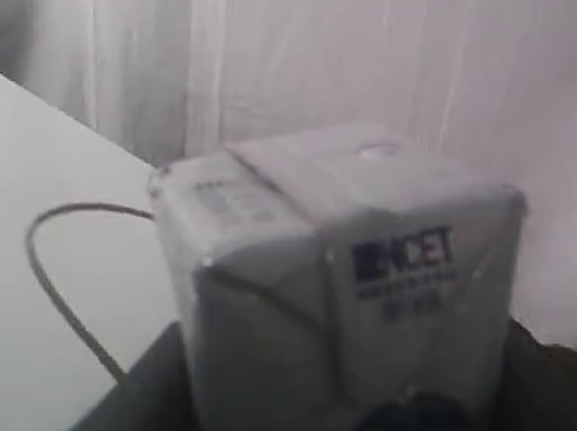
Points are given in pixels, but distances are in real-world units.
> How far do you reckon the spot at (x=535, y=142) is from the spot at (x=388, y=256)?
653 millimetres
> Let me know the depth of the spot at (x=396, y=402).
88 millimetres
> the spot at (x=535, y=142) further than 1000 millimetres from cam
no
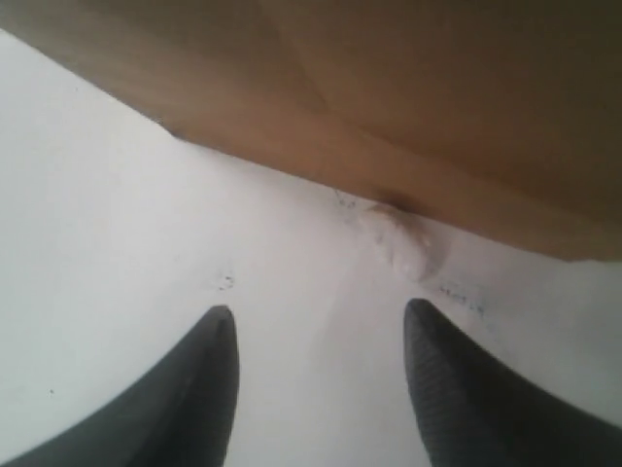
> How far do you reckon the spot at (x=186, y=393) is from the spot at (x=165, y=249)?
99 millimetres
> Let me know the depth of the spot at (x=165, y=249).
173 millimetres
> the spot at (x=76, y=201) further than 400 millimetres from cam
no
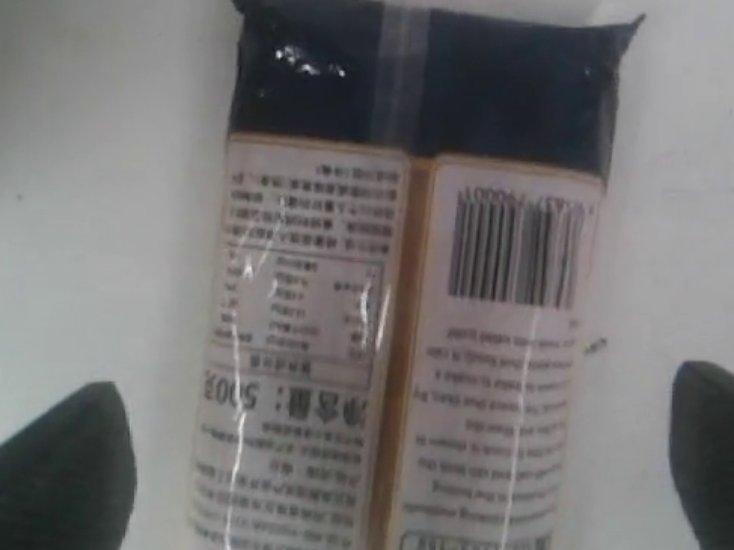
> How far do you reckon the spot at (x=222, y=62) is from the spot at (x=641, y=243)?
114 millimetres
> Let me know the depth of the spot at (x=195, y=97).
182 millimetres
> the spot at (x=226, y=106) further than 300 millimetres from cam
no
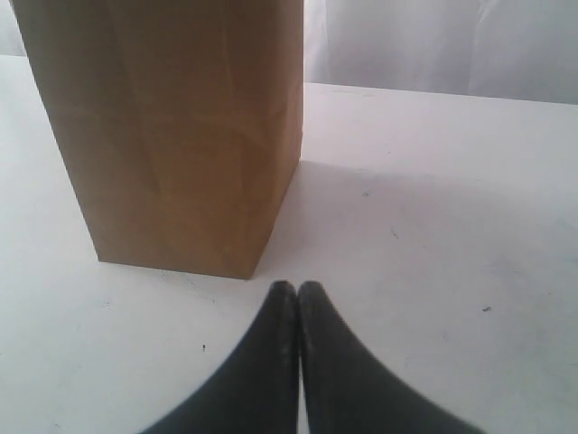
> How far do you reckon the spot at (x=58, y=419) is from the spot at (x=570, y=52)?
777 millimetres
> Let me know the depth of the spot at (x=131, y=201).
354 millimetres
> the spot at (x=240, y=26) further than 400 millimetres from cam
no
